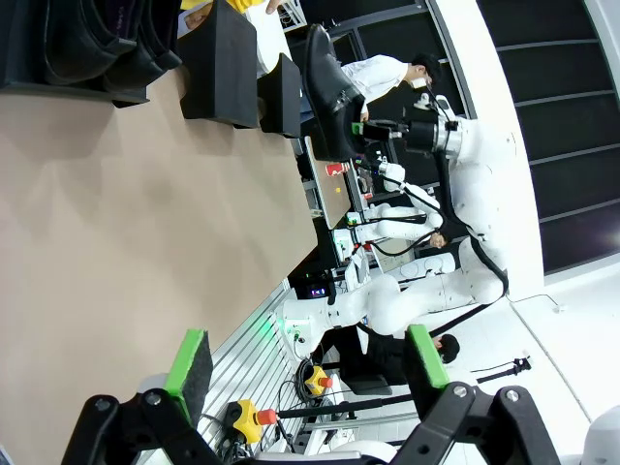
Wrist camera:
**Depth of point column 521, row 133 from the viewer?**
344.3cm

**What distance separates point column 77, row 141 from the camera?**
33.5cm

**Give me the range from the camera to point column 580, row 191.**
338.7cm

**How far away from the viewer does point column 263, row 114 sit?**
99.4cm

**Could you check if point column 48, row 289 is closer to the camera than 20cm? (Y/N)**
N

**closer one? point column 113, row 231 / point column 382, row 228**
point column 113, row 231

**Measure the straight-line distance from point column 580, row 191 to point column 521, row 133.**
108.6cm

